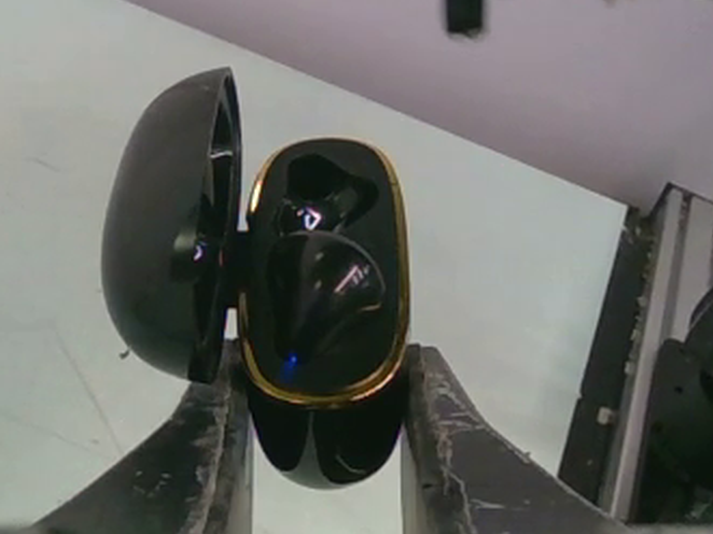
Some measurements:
- Which lies at a shorter distance from the camera: pixel (455, 472) or pixel (91, 160)?
- Pixel (455, 472).
- From where the camera stands, is pixel (686, 464) or pixel (444, 156) closer?
- Pixel (686, 464).
- Which is closer to the camera if you compare pixel (294, 106) and pixel (434, 481)?
- Pixel (434, 481).
- What is the direct line distance between pixel (455, 472) and pixel (686, 464)?
- About 0.480 metres.
